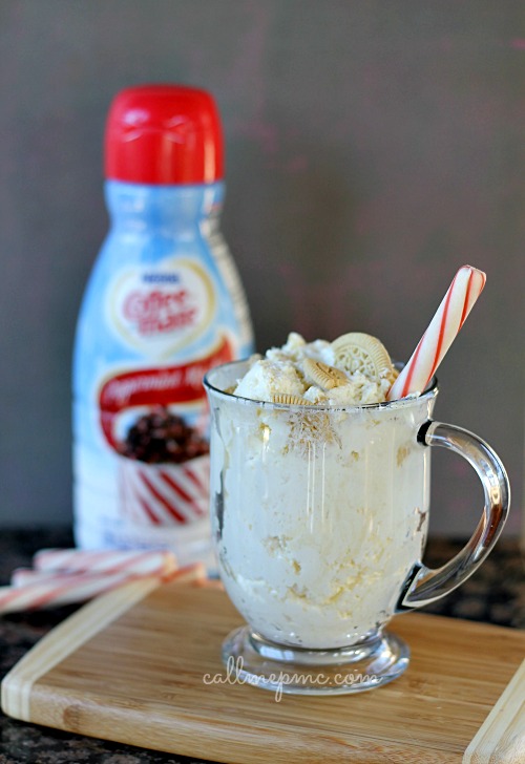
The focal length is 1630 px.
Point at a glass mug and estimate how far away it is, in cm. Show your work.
Location: (331, 532)
Edge pixels: (312, 693), (350, 406)
Size in pixels = √((350 - 312)² + (693 - 406)²) = 290 px
Real size ≈ 12.0 cm
Depth = focal length · real size / size in pixels = 1630 · 12.0 / 290 = 67.4 cm
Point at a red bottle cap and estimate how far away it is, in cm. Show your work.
Location: (164, 136)
Edge pixels: (106, 132), (222, 140)
Size in pixels = √((222 - 106)² + (140 - 132)²) = 116 px
Real size ≈ 5.8 cm
Depth = focal length · real size / size in pixels = 1630 · 5.8 / 116 = 81.5 cm
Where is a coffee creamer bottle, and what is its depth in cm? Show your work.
Location: (153, 329)
Edge pixels: (137, 547), (174, 85)
Size in pixels = √((174 - 137)² + (547 - 85)²) = 463 px
Real size ≈ 23.9 cm
Depth = focal length · real size / size in pixels = 1630 · 23.9 / 463 = 84.1 cm
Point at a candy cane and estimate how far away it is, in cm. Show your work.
Location: (105, 560)
Edge pixels: (33, 559), (175, 561)
Size in pixels = √((175 - 33)² + (561 - 559)²) = 142 px
Real size ≈ 7.2 cm
Depth = focal length · real size / size in pixels = 1630 · 7.2 / 142 = 82.6 cm
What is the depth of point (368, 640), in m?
0.71
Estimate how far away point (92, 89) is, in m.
0.88
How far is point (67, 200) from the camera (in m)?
0.89
